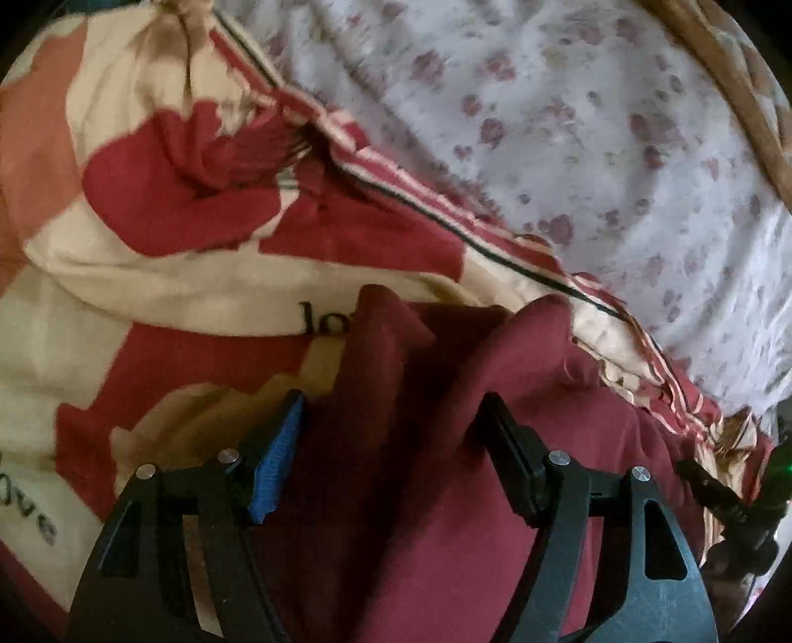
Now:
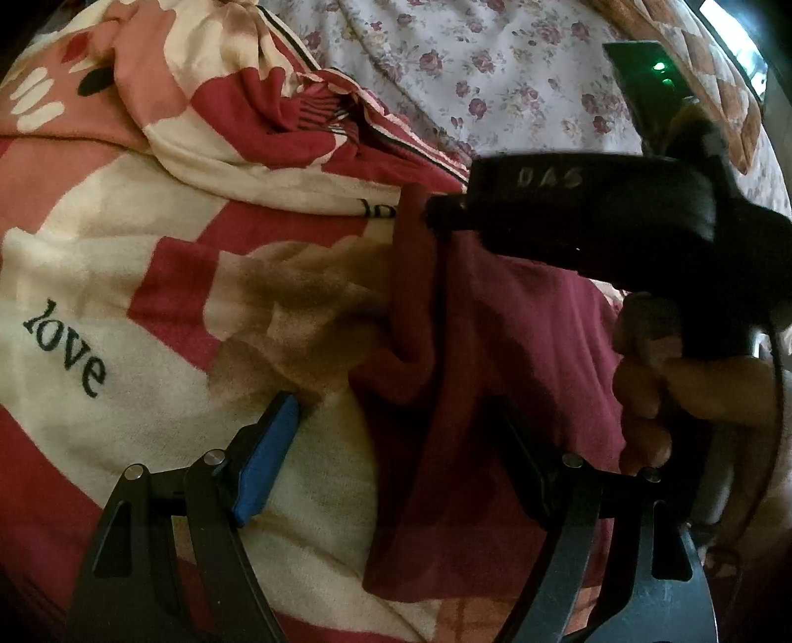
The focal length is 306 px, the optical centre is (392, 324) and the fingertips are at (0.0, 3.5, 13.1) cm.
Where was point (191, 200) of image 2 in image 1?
[88, 329]
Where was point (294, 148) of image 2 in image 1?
[221, 224]
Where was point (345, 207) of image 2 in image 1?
[281, 323]
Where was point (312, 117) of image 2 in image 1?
[252, 167]
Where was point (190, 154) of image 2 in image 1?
[78, 267]
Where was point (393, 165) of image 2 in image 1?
[365, 229]
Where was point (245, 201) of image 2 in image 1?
[152, 323]
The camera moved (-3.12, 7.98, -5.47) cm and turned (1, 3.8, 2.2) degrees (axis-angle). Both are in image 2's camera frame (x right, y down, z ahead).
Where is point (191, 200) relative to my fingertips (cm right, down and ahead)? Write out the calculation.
Same point in image 1: (88, 329)
Lens distortion: too large to triangulate
Depth ≈ 13.6 cm
Right of the camera ≈ -11.4 cm
Down from the camera ≈ -7.0 cm
From the fingertips = (right, down, depth) - fingertips = (-11.4, -7.0, 13.6) - (0.0, 3.5, 13.1) = (-11.4, -10.5, 0.5) cm
If I closed now, would that point be between the fingertips? no
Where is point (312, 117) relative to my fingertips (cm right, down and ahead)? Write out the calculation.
Same point in image 1: (252, 167)
Lens distortion: large, but it mostly cancels out here
Without the rotation = (252, 167) rotated by (-1, -3.8, -2.2) degrees = (222, 174)
Shift in x = 222 - 312 = -90 px
Pixels from centre = 222 - 392 = -170 px
Depth = (focal length * move right - pixels from centre * move ahead) / shift = (306 * (-3.12) - (-170) * (-5.47)) / (-90) = (-954.72 - 929.9) / (-90) = -1884.62 / (-90) = 20.9 cm
Right of the camera ≈ -6.8 cm
Down from the camera ≈ -17.4 cm
From the fingertips = (right, down, depth) - fingertips = (-6.8, -17.4, 20.9) - (0.0, 3.5, 13.1) = (-6.8, -20.9, 7.8) cm
If I closed now, would that point be between the fingertips? no
